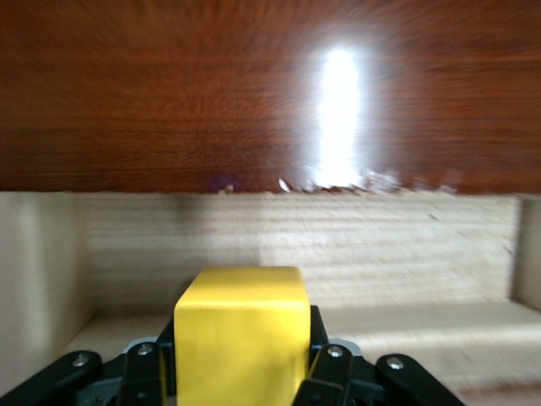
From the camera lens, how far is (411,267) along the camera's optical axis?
0.753ft

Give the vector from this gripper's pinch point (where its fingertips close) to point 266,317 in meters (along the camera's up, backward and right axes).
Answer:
(0.018, 0.042, 0.009)

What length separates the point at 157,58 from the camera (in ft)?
0.387

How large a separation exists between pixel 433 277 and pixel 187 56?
21.3cm

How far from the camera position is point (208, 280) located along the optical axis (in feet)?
0.484

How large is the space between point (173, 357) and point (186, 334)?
1.1cm

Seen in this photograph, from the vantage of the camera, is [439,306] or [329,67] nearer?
[329,67]

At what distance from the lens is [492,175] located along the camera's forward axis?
134 millimetres

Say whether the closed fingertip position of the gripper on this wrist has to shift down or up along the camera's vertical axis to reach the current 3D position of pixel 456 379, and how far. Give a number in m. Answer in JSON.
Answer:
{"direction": "down", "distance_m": 0.034}

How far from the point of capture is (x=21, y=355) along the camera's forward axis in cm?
15.7

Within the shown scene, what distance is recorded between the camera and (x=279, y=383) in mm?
123

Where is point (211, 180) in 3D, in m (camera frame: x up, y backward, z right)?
(0.009, -0.124, -0.023)

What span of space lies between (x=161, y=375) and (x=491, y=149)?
149mm

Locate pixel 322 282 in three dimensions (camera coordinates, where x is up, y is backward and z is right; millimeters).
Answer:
(-54, -224, 34)

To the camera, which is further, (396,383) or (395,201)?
(395,201)

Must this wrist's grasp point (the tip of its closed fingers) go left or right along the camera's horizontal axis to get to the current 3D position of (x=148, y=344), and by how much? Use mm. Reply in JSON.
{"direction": "left", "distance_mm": 34}

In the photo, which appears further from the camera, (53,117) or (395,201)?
(395,201)

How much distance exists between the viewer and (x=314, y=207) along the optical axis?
21.8 cm

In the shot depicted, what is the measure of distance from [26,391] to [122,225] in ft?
0.397

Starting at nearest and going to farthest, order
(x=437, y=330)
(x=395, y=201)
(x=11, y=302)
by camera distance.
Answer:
(x=11, y=302)
(x=437, y=330)
(x=395, y=201)

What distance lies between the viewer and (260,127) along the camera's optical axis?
124 mm

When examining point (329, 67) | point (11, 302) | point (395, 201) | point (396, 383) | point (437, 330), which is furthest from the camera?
point (395, 201)

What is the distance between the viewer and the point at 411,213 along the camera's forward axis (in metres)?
0.225

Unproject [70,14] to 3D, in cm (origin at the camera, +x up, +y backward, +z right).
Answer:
(6.7, -11.4, -7.1)

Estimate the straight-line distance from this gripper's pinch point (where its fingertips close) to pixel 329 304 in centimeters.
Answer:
8.0

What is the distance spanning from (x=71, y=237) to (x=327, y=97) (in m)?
0.159

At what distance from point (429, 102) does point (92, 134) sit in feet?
0.424
